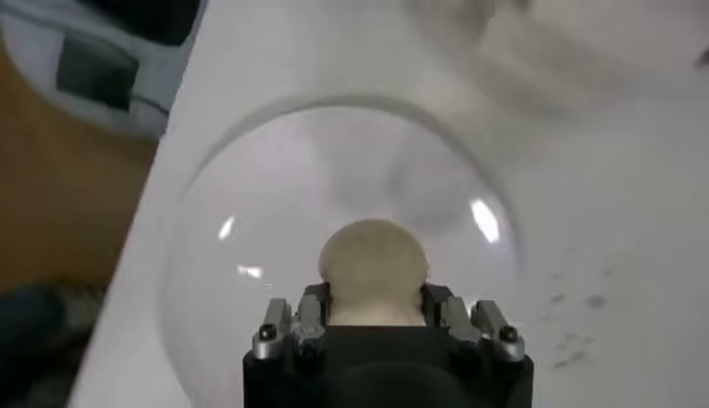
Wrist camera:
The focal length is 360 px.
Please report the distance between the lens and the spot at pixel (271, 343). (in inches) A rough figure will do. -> approx. 6 inches
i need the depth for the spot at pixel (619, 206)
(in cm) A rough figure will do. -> approx. 36 centimeters
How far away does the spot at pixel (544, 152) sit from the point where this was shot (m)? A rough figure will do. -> approx. 0.35 meters
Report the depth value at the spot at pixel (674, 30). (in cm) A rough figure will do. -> approx. 36 centimeters
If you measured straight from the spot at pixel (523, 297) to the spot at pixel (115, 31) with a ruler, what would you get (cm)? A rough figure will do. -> approx. 94 centimeters
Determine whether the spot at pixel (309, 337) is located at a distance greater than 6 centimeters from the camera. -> yes
